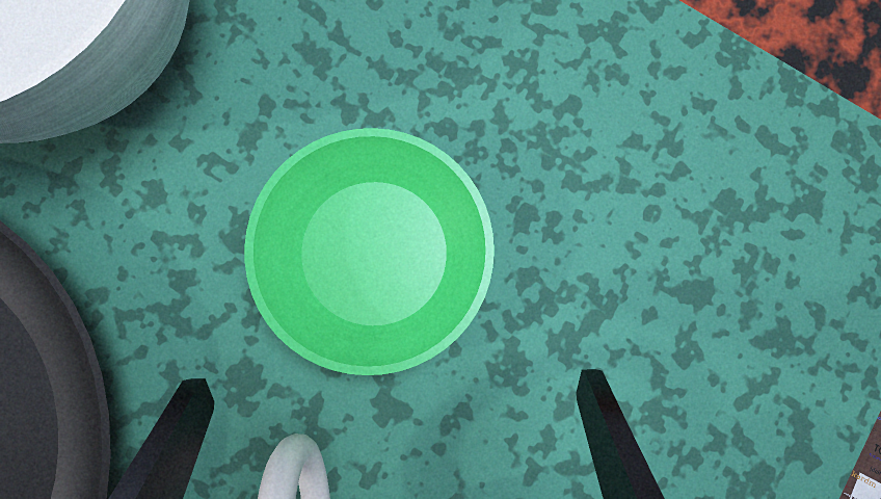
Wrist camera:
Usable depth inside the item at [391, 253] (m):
0.016
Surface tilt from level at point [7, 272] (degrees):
24
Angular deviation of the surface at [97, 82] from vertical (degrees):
4
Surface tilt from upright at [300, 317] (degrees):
42
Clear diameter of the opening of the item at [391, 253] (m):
0.088
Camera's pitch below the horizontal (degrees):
83
